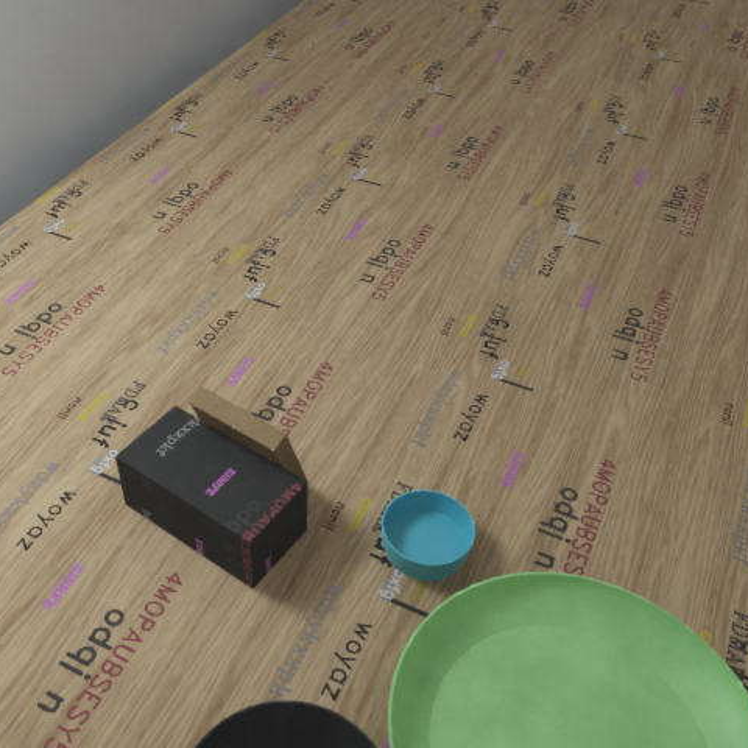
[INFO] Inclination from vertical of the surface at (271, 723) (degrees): 22°
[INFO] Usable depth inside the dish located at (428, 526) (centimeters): 1.6 centimeters
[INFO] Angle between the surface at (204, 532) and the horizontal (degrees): 90°
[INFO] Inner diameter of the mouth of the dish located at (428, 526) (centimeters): 5.3 centimeters
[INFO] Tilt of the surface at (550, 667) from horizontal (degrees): 0°
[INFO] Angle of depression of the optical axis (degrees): 43°
